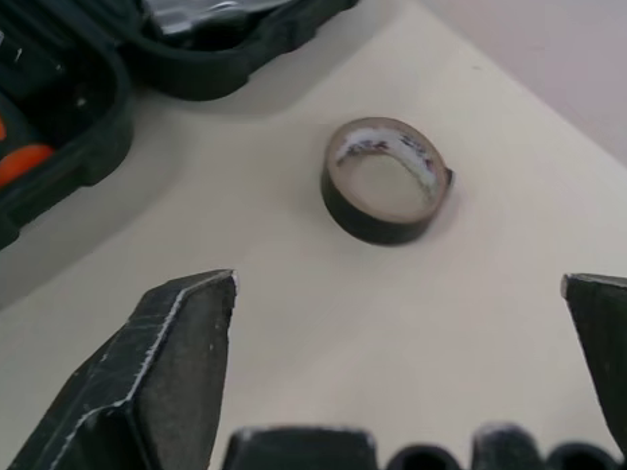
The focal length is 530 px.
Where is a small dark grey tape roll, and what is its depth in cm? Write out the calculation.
Location: (370, 136)
Opposite edges: (327, 153), (439, 209)
Span in pixels = sqrt((439 - 327)^2 + (209 - 153)^2) = 125 px
Actual span ≈ 5.1 cm
Distance = focal length * actual span / span in pixels = 530 * 5.1 / 125 = 21.6 cm
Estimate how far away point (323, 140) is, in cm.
23.5
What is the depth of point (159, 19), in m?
0.215
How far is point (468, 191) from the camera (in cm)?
24.3
